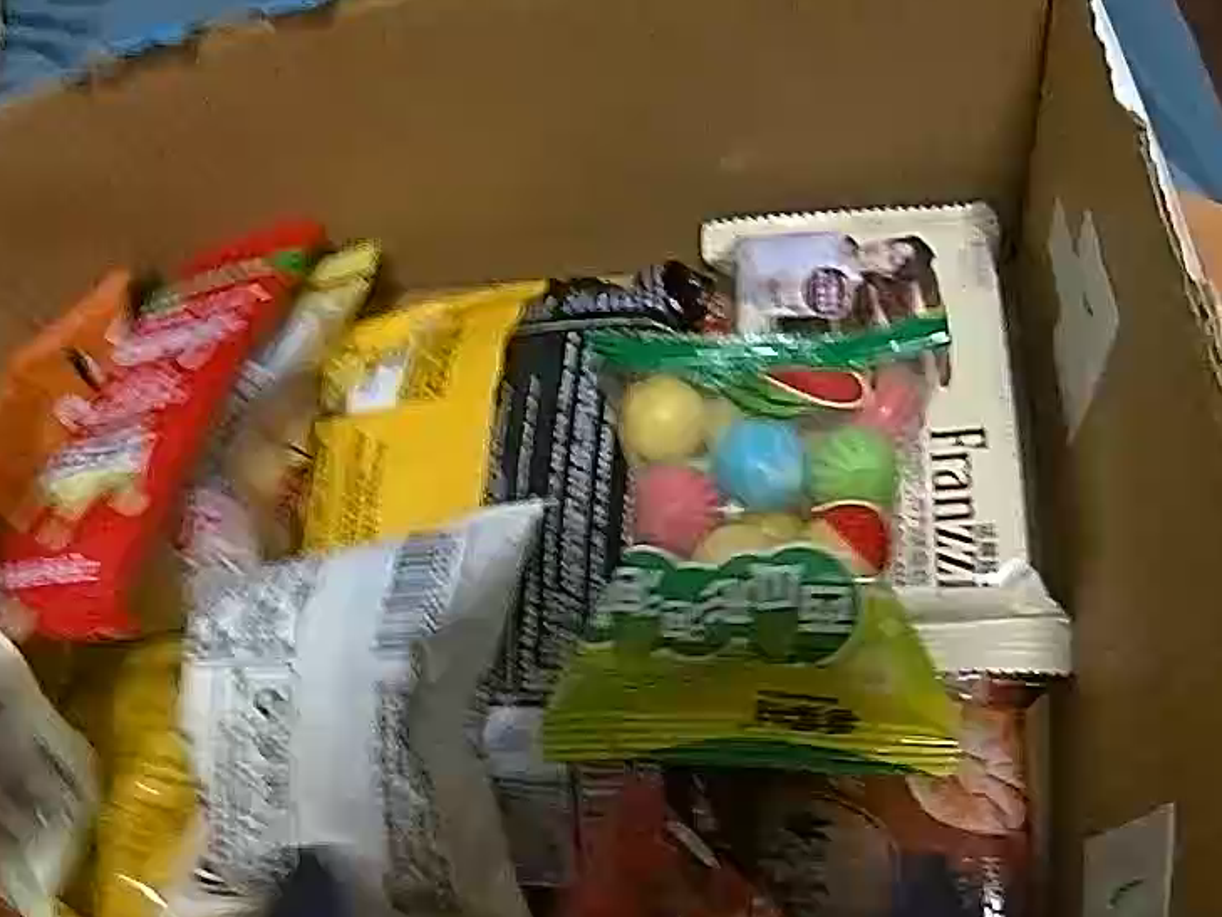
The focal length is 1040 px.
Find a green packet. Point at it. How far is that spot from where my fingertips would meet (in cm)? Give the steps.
Where the fingertips would meet: pixel (619, 879), depth ≈ 12.9 cm
Green packet: pixel (750, 636), depth ≈ 16.7 cm
Forward = object depth − fingertip depth = 16.7 − 12.9 = 3.8 cm
Right of the fingertips ≈ 2.2 cm
Down from the fingertips ≈ -3.0 cm
Straight-line distance = √(forward² + right² + down²) = √(3.8² + 2.2² + (-3.0)²) = 5.3 cm
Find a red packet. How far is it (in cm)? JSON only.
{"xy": [88, 569], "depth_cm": 20.2}
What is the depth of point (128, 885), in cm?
18.8
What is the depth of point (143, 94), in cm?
21.5
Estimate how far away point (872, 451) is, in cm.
17.3
